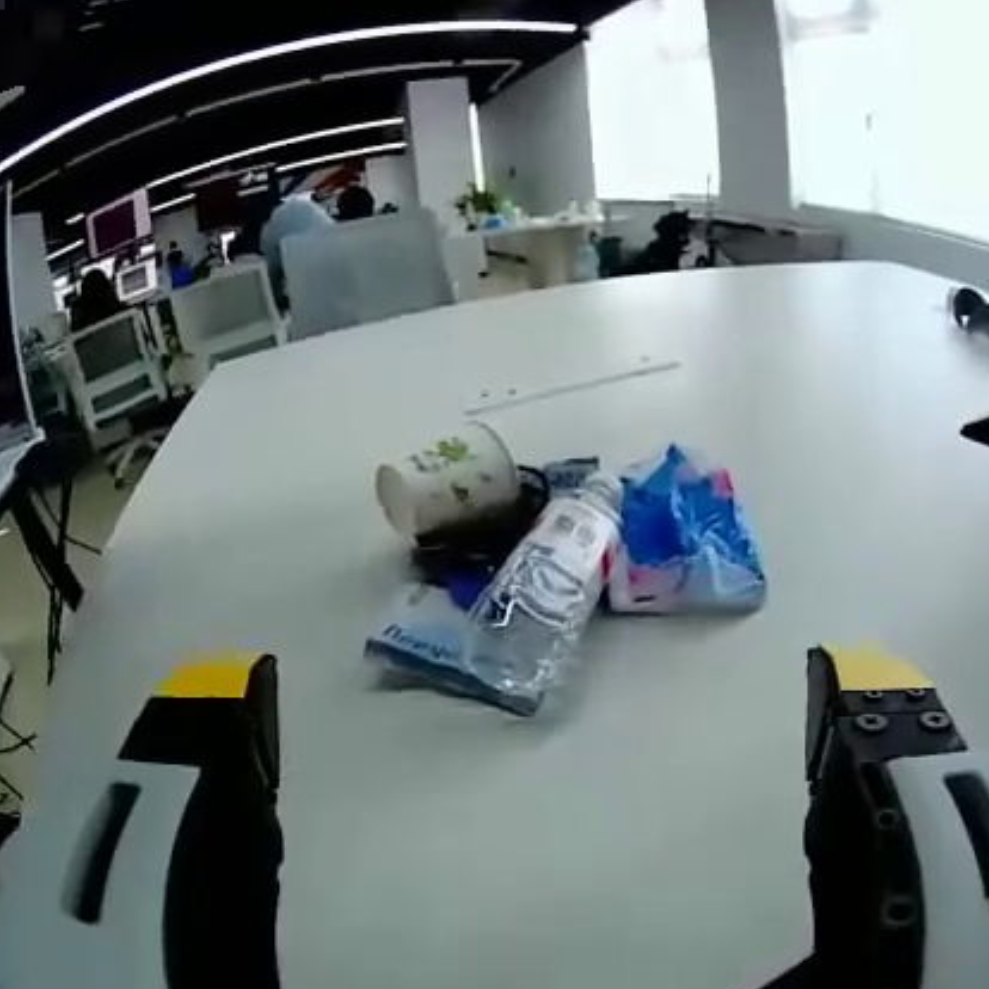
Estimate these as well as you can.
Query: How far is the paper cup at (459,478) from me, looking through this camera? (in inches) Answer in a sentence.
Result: The estimated depth of the paper cup at (459,478) from the camera is 13.0 in.
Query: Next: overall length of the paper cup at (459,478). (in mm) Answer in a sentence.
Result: The real-world length of the paper cup at (459,478) comes to approximately 94 mm.
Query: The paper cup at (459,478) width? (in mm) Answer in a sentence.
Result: The paper cup at (459,478) is roughly 52 mm across.
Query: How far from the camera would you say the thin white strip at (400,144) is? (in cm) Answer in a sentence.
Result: The thin white strip at (400,144) is at a depth of 531.4 cm.
